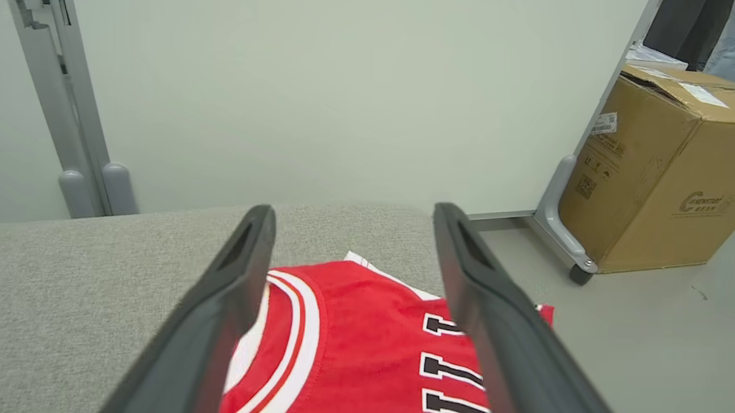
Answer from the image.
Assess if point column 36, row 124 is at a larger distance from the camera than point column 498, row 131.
no
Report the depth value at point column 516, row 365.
69 millimeters
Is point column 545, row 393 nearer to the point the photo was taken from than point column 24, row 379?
yes
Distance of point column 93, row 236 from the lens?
324 millimeters
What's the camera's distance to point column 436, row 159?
752 millimeters
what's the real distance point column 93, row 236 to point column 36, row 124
316 millimeters
